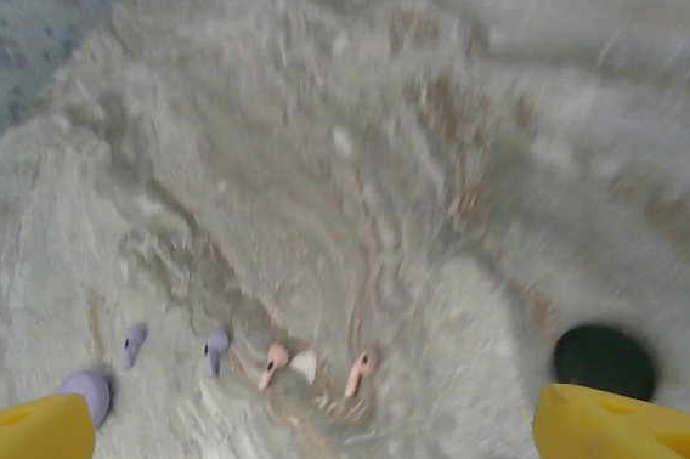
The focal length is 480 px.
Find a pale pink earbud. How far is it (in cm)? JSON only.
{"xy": [363, 366], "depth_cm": 30.6}
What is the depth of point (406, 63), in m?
0.399
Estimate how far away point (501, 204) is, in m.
0.318
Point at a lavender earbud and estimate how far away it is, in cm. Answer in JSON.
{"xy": [218, 341], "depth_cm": 34.9}
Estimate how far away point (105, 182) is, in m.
0.488
